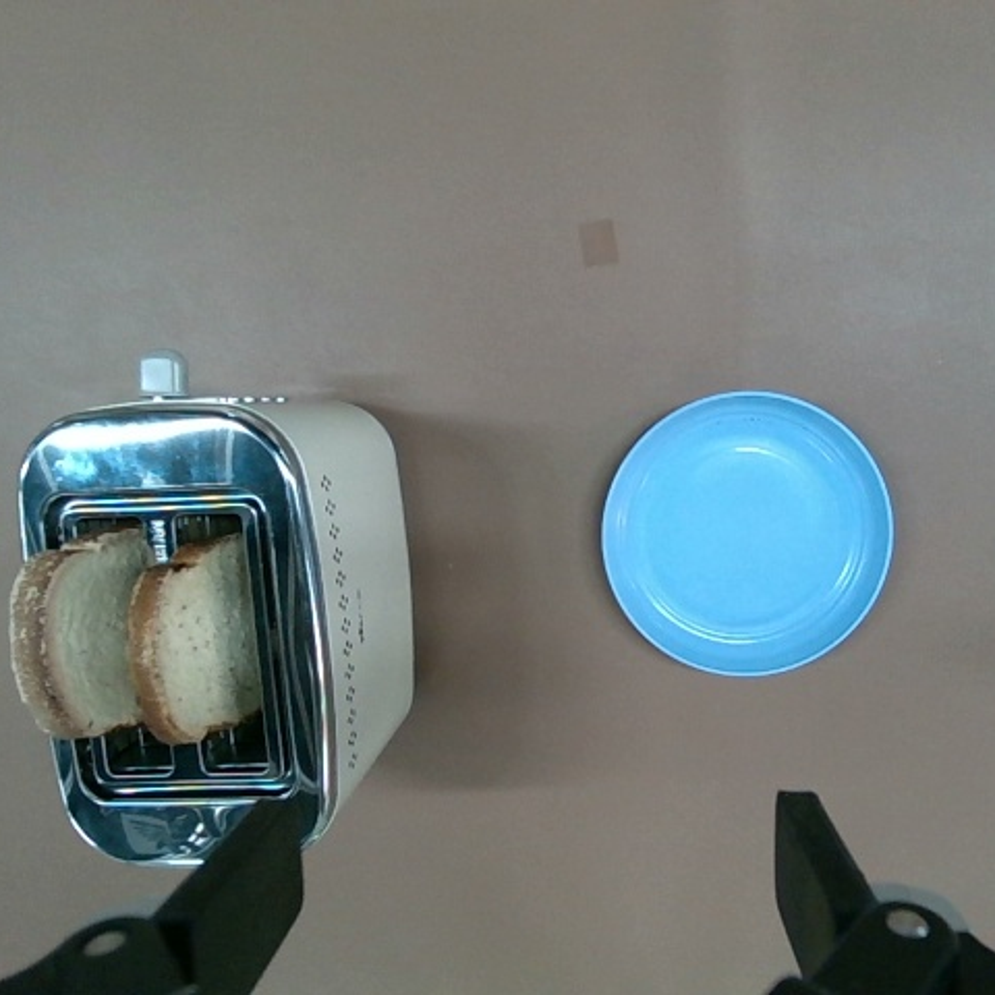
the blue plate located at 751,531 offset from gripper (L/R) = 12.1cm to the right.
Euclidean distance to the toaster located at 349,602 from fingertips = 31.1cm.
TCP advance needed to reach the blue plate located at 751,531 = 40.4cm.
